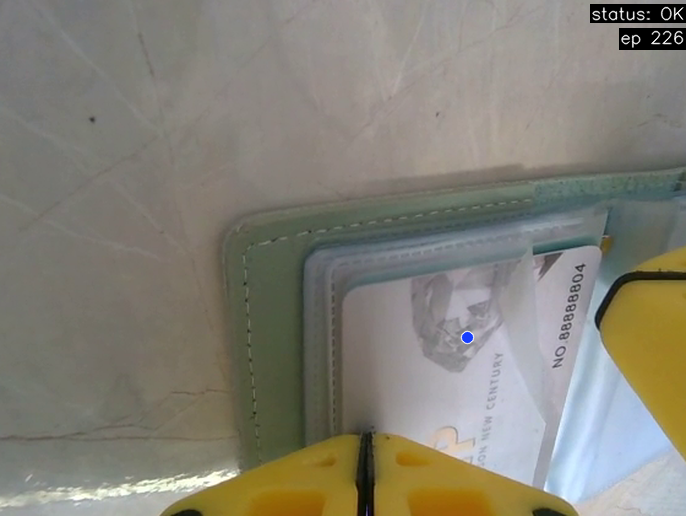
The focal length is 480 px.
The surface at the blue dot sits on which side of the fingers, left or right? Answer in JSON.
{"answer": "right"}

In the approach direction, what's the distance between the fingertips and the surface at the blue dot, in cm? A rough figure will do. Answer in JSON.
{"answer_cm": 1}

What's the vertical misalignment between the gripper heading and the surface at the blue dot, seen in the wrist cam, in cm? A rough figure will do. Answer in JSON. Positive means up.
{"up_cm": 2}

